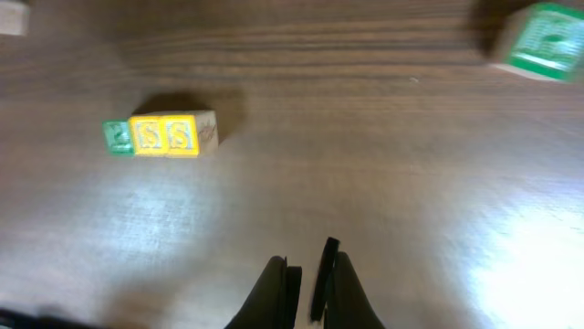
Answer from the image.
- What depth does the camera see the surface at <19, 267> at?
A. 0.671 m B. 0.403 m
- B
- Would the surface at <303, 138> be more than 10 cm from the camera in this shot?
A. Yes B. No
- A
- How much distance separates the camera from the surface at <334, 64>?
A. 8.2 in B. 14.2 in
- A
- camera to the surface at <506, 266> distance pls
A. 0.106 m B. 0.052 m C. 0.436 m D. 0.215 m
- D
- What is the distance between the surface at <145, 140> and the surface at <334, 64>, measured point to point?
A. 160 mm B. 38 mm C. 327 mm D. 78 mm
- A
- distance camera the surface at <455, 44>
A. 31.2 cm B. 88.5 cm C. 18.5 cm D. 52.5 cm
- C
